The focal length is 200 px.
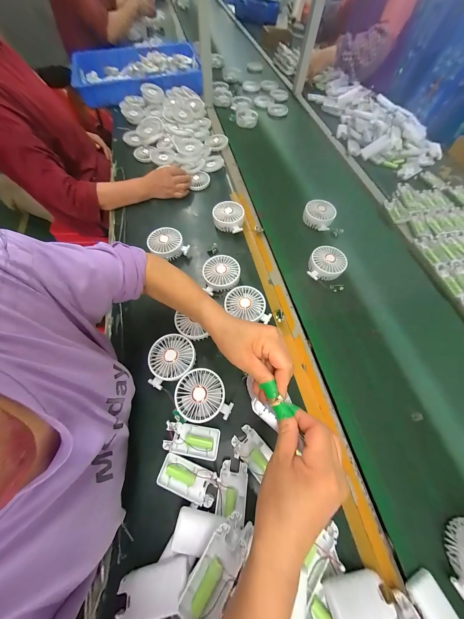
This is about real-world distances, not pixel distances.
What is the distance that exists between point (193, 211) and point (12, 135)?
1.357 ft

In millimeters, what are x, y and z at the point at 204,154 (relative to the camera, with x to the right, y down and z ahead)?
(-96, -533, 680)

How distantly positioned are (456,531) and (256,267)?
563 mm

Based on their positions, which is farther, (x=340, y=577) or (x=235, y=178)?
(x=235, y=178)

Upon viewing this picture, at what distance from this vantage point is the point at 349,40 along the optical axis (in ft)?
2.521

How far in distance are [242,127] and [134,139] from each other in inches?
16.33

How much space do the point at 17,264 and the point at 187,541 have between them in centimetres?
40.1

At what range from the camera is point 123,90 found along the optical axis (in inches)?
30.82

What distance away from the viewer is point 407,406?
1.352 ft

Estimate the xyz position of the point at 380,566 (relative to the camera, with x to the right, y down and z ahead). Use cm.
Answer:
(20.9, 36.3, 28.0)

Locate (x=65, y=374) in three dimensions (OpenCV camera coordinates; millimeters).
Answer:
(-176, 69, 209)

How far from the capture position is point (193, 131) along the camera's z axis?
28.34 inches

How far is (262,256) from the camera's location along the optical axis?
1.738ft

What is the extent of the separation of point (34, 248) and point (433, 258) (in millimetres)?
800

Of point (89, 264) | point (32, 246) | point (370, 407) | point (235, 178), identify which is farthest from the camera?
point (235, 178)

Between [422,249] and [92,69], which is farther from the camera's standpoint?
[92,69]

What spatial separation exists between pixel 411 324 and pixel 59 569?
77.9cm

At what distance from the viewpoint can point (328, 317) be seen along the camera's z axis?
0.495 m

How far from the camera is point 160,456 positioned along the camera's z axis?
0.333 m

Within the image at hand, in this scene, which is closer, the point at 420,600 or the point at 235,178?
the point at 420,600

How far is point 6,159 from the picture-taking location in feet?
1.471

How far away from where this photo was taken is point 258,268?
0.516 meters

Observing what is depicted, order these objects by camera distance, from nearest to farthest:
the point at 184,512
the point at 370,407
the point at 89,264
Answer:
the point at 89,264 < the point at 184,512 < the point at 370,407
